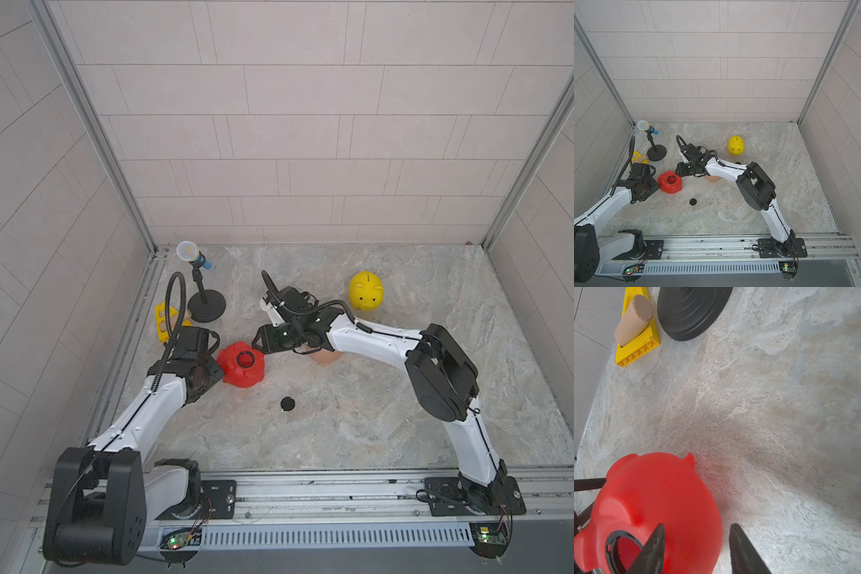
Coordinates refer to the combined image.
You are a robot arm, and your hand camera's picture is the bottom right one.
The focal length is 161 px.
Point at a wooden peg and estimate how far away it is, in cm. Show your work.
Position in the image: (632, 322)
Opposite edges: (622, 316), (644, 328)
Apparent size = sqrt((644 - 622)**2 + (328 - 316)**2) = 25 px
Real size ~ 3.5 cm
Depth = focal length * real size / apparent size = 161 * 3.5 / 25 = 22.5 cm
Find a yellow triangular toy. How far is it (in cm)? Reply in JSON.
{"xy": [637, 346], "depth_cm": 26.2}
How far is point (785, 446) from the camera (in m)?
0.15
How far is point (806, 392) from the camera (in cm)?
14.3
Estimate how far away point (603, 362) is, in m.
0.42
